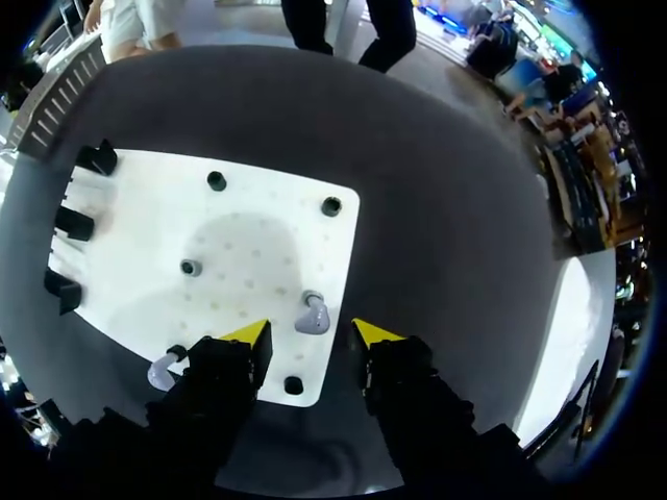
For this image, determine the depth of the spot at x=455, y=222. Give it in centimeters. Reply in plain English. I'd estimate 16.5 centimetres.
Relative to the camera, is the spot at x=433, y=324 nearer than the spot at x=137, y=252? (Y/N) N
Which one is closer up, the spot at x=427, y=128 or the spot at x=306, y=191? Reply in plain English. Closer: the spot at x=306, y=191
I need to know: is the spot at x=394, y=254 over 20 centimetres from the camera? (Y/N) N
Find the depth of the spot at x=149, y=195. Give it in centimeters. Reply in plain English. It's 12.6 centimetres away.
